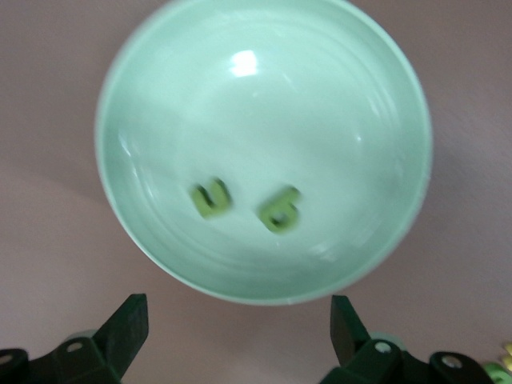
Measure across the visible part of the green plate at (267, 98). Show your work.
Actual size: about 19.6 cm
Opposite edges: (97, 152), (430, 152)
Apparent size = 430 - 97 = 333 px
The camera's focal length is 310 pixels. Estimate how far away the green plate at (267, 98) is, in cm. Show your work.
Depth = focal length * actual size / apparent size = 310 * 19.6 / 333 = 18.2 cm
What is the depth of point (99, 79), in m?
0.197
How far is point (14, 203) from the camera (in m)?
0.235
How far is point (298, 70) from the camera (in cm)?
18.4
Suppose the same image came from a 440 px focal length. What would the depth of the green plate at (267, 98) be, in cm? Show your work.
Depth = focal length * actual size / apparent size = 440 * 19.6 / 333 = 25.9 cm
